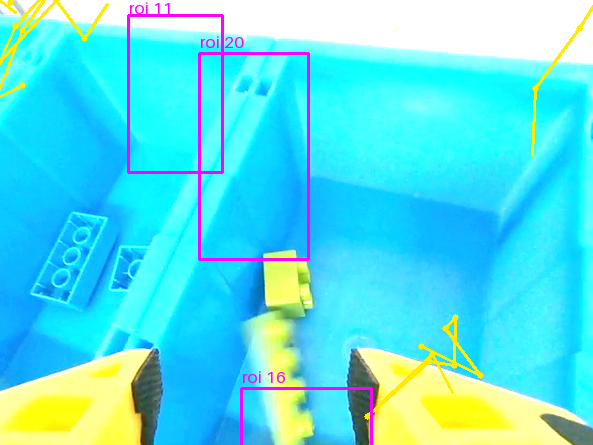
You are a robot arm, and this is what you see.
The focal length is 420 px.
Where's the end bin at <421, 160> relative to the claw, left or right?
Right.
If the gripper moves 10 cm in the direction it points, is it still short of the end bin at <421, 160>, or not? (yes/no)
Yes.
